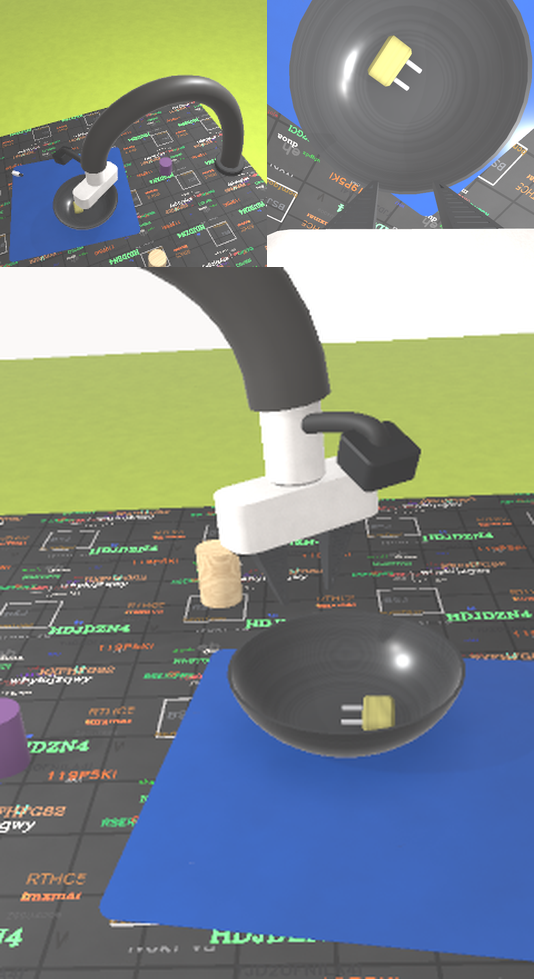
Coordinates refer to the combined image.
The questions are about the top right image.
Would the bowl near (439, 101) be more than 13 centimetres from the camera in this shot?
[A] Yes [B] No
A
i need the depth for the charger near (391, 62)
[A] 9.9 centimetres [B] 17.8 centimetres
B
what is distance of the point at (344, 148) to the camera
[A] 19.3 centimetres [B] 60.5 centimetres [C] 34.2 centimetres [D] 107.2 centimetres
A
